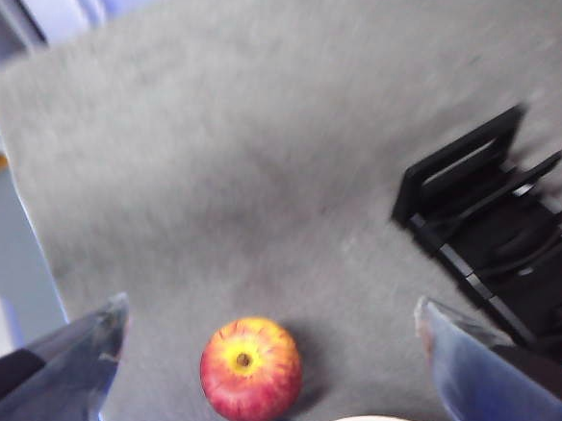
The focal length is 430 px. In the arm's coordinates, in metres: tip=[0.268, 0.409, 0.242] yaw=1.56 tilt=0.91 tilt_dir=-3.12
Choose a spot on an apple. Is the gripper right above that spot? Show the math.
Apple: pixel (251, 364)
Spot straight below the gripper: (283, 402)
Gap right in the image ~ -0.020 m
Gap up in the image ~ 0.022 m
Image right, in the arm's axes = (cos(yaw), sin(yaw)) = (cos(1.56), sin(1.56)) = (0.011, 1.000)
Image up, in the arm's axes = (-sin(yaw), cos(yaw)) = (-1.000, 0.011)
Move = gap right * image right + gap up * image up = -0.020 * (0.011, 1.000) + 0.022 * (-1.000, 0.011) = (-0.022, -0.020) m
Target = tip + move = (0.268, 0.409) + (-0.022, -0.020) = (0.246, 0.389) m
Length of the move = sqrt((-0.022)**2 + (-0.020)**2) = 0.030 m
Lined up (within 0.02 m)? 0.030 >= 0.02, so no
